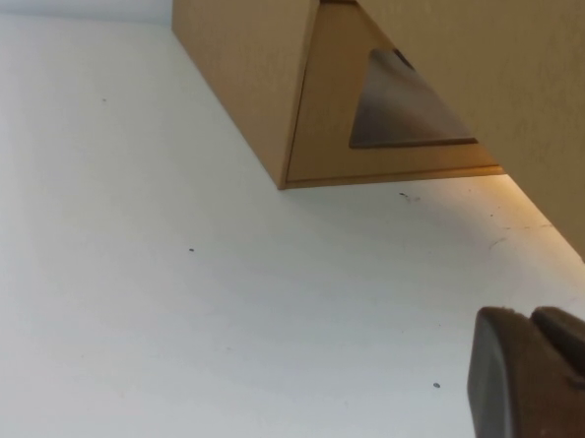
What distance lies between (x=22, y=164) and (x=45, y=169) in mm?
14

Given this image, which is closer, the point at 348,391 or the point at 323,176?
the point at 348,391

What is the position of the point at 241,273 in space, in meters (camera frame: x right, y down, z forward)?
(-0.026, 0.027, 0.303)

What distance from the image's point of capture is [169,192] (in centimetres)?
35.1

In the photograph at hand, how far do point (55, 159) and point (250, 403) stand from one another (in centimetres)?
20.5

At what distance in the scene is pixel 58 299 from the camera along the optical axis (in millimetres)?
268

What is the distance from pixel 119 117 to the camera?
41.8 centimetres

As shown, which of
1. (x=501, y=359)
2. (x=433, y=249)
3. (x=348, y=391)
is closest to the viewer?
(x=501, y=359)

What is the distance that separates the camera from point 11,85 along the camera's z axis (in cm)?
43.3

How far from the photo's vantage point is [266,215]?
0.349 metres

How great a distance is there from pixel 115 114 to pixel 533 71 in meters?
0.295

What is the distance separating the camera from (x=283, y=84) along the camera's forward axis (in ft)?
1.180

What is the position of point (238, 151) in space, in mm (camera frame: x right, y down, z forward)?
(-36, -46, 407)

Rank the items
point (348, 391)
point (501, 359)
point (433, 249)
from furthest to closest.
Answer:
point (433, 249)
point (348, 391)
point (501, 359)

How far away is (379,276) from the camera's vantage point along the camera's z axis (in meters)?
0.322

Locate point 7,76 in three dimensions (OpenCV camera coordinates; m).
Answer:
(-0.207, -0.104, 0.444)

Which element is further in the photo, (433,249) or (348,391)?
(433,249)

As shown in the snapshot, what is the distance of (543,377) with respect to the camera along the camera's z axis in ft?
0.288

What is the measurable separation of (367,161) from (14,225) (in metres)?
0.216

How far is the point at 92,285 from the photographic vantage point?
0.278m

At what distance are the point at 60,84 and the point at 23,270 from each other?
0.213 metres

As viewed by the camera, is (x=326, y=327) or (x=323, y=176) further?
(x=323, y=176)

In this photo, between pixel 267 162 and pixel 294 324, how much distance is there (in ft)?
0.458
